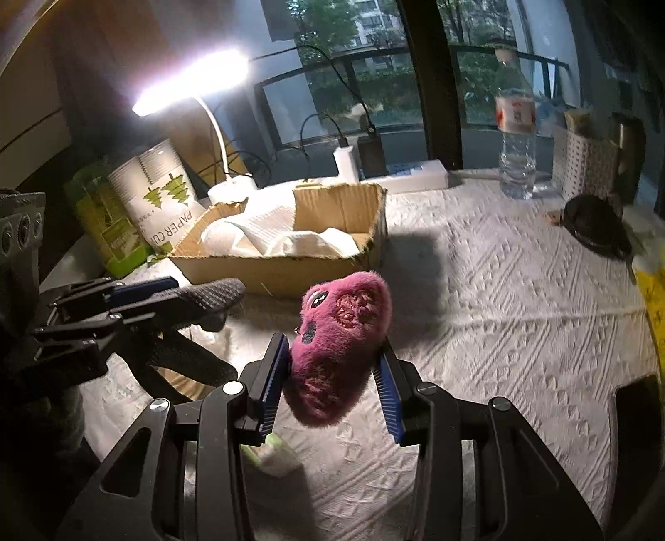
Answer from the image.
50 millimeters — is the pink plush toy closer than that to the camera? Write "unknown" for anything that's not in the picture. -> No
